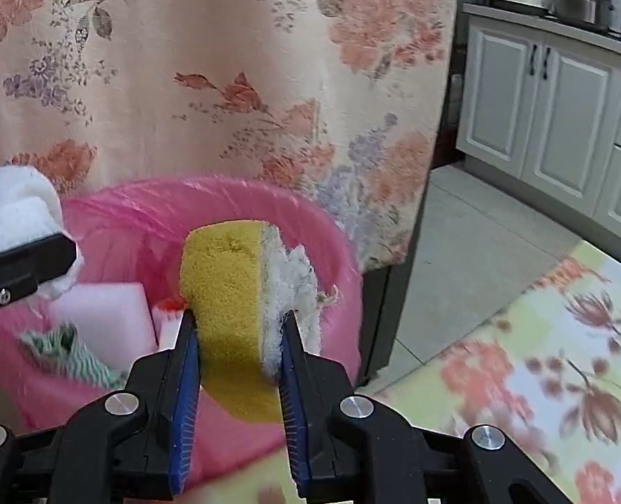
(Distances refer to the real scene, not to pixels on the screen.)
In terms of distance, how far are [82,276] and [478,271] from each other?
4.304ft

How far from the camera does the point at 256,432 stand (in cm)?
21.2

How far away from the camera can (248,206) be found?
348 mm

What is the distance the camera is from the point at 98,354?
0.941 ft

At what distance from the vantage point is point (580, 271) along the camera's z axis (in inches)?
14.94

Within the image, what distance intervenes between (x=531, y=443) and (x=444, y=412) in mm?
66

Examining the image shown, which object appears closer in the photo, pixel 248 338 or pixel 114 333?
pixel 248 338

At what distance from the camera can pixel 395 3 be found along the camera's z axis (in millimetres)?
468

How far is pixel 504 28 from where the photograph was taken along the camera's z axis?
58.55 inches

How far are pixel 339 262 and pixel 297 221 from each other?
75 mm

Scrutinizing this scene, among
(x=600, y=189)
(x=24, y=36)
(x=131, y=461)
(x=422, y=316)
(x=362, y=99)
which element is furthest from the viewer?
(x=600, y=189)

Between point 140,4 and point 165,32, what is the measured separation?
39 millimetres

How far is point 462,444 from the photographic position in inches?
2.81

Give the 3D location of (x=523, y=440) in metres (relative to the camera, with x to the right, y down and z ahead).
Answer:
(0.143, 0.123, 0.237)

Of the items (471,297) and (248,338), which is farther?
(471,297)

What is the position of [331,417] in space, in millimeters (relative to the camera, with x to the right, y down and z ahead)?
(5, 31, 78)

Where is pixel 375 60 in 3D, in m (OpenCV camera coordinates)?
(0.088, -0.234, 0.496)

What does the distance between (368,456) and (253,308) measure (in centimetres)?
5.1

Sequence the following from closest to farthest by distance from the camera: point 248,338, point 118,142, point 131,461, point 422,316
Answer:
point 131,461, point 248,338, point 118,142, point 422,316

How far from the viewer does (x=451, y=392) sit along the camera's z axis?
0.893 ft

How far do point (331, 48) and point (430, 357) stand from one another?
87.0 centimetres

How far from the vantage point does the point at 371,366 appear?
3.138ft
